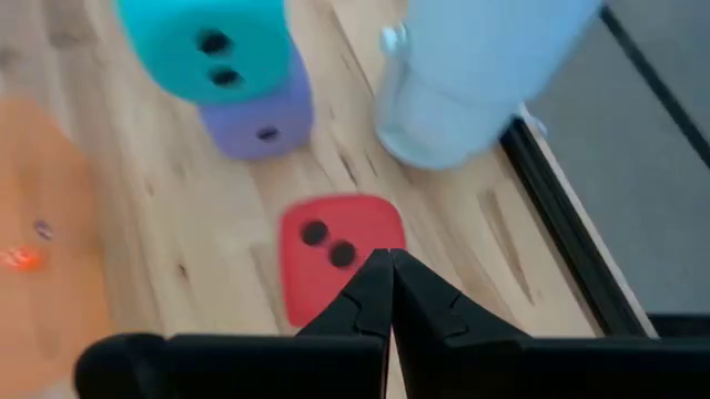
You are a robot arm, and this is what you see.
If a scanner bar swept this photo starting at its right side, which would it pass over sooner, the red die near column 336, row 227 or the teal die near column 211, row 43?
the red die

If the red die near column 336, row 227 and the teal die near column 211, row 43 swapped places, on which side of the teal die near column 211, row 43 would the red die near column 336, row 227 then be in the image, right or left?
left

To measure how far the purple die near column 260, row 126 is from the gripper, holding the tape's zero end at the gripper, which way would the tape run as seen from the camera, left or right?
left

